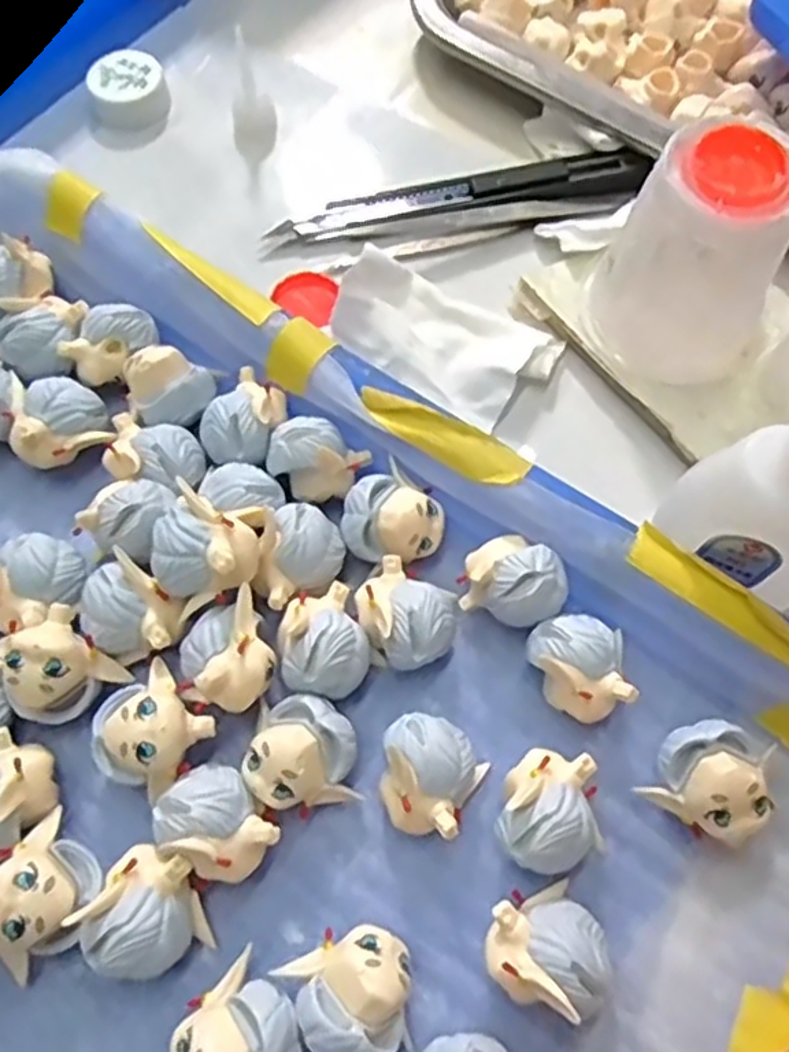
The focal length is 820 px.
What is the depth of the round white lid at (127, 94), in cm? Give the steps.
Opposite edges: (86, 89), (169, 90)
Real size ≈ 3.2 cm
Size in pixels = √((169 − 86)² + (90 − 89)²) = 83 px
Distance = focal length × real size / size in pixels = 820 × 3.2 / 83 = 31.6 cm
